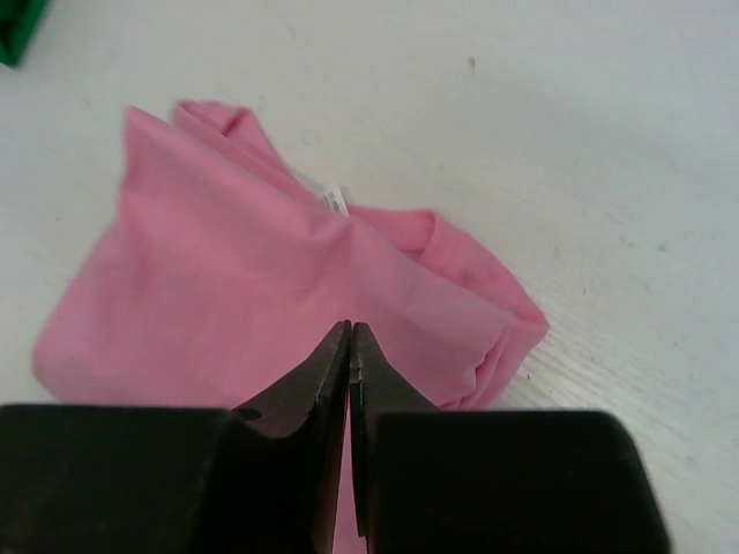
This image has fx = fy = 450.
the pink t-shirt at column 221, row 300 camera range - 260 mm.
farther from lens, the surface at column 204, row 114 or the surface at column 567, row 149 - The surface at column 204, row 114.
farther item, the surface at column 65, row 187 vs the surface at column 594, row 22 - The surface at column 65, row 187.
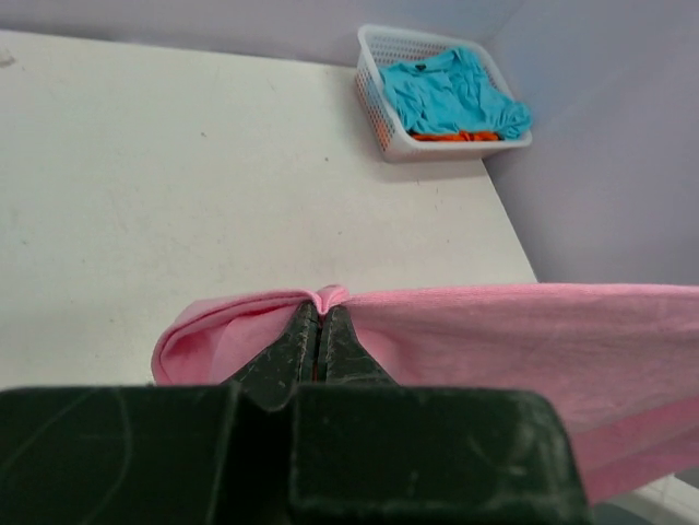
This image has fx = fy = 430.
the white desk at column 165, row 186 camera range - 599 mm.
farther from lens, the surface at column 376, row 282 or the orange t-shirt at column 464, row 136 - The orange t-shirt at column 464, row 136.
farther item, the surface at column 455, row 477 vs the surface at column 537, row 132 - The surface at column 537, row 132.
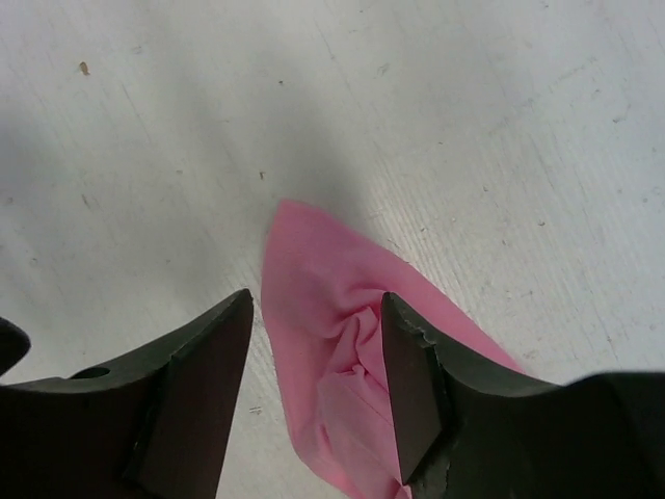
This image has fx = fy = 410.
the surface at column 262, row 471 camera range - 226 mm.
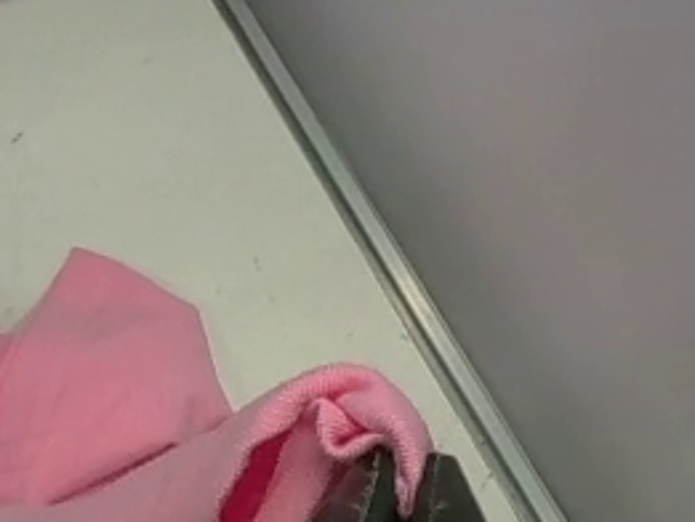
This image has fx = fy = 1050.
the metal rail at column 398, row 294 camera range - 544 mm.
